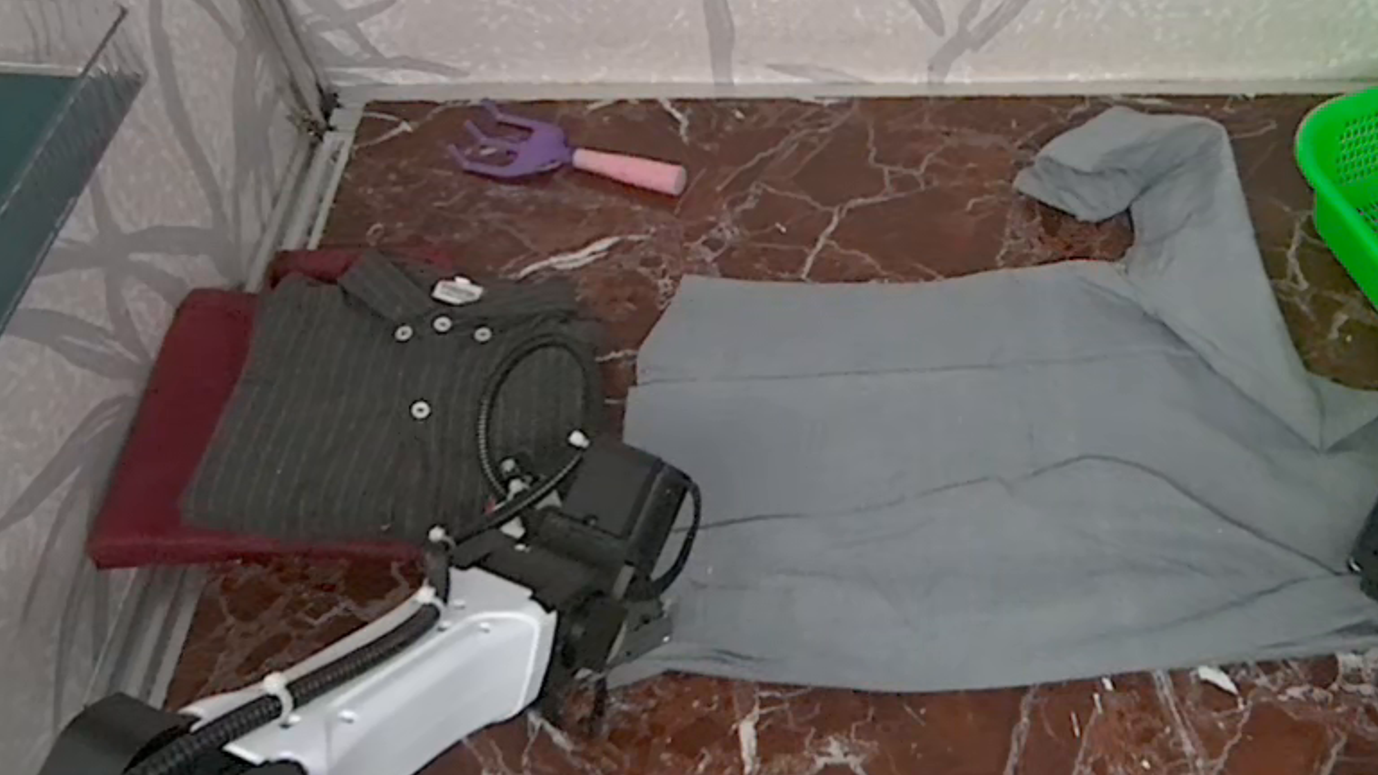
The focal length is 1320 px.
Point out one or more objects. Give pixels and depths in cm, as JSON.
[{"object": "purple pink toy rake", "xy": [548, 153], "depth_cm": 120.5}]
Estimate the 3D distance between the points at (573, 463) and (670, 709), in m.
0.240
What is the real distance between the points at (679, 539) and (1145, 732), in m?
0.343
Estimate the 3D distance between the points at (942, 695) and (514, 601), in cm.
37.2
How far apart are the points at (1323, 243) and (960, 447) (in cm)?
37.2
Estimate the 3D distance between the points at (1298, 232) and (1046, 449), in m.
0.319
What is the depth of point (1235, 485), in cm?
97.3
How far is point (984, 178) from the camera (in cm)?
119.0
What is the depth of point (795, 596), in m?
0.909
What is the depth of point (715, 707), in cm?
88.6
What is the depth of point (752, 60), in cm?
127.1
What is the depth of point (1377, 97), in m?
1.134
